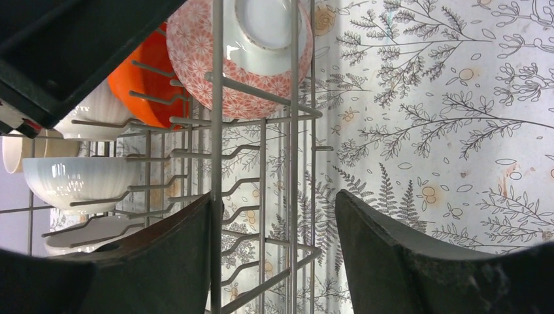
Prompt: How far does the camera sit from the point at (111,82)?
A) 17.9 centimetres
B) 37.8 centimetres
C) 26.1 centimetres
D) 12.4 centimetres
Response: C

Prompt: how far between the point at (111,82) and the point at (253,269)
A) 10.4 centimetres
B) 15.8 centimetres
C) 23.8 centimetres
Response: C

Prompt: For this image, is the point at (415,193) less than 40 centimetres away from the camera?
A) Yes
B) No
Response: A

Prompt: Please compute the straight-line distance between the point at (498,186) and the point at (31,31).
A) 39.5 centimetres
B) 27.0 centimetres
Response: B

